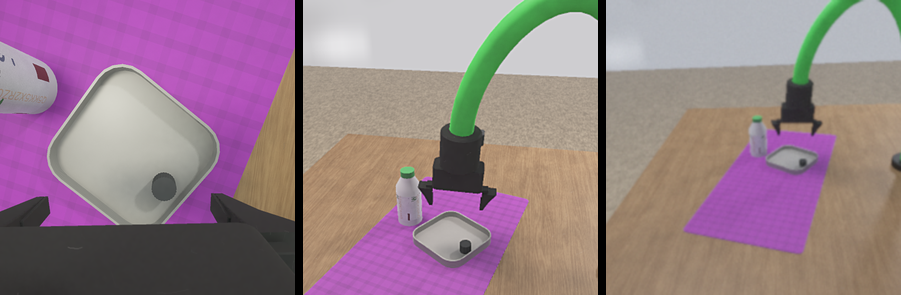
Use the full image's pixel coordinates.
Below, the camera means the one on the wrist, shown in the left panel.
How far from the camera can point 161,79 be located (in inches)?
7.83

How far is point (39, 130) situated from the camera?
21.3 centimetres

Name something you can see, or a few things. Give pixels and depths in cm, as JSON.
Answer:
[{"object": "tray", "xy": [131, 147], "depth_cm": 20.7}, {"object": "cap", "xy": [164, 186], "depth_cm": 19.3}]

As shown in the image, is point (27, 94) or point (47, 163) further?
point (47, 163)

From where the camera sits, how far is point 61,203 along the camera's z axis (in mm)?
223

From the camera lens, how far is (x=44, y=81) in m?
0.183

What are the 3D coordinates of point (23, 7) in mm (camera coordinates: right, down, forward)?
(-117, -132, 197)

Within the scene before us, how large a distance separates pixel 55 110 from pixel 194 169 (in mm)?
150

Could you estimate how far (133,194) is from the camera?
21.4 centimetres

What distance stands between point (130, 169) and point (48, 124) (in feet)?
0.311

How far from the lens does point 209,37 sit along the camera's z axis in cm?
19.1

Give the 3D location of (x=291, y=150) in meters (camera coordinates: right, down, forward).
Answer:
(0.139, 0.003, 0.203)

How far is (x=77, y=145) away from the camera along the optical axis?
21.0 centimetres

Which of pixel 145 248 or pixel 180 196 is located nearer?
pixel 145 248

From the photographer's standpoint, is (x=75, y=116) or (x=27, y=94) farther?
(x=75, y=116)

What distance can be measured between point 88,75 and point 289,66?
0.188 meters

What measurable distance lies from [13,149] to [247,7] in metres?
0.263

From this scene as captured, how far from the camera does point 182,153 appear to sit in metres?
0.205
